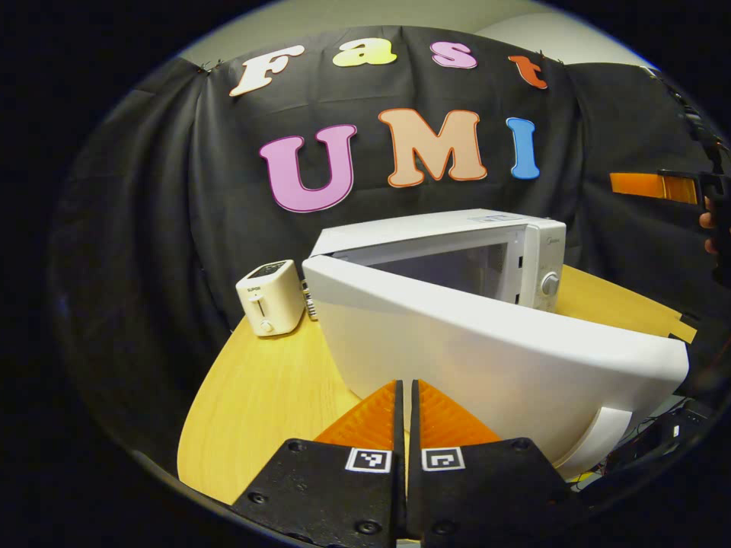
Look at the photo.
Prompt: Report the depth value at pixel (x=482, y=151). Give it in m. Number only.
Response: 0.634

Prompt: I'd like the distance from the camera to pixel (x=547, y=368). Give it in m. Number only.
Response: 0.086

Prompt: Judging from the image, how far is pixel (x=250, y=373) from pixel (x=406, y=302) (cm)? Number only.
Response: 42.5

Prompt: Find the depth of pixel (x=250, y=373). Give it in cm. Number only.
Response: 41.5

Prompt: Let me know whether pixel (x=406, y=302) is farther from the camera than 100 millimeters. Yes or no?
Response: Yes.

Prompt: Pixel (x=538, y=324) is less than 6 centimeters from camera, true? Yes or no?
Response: No.

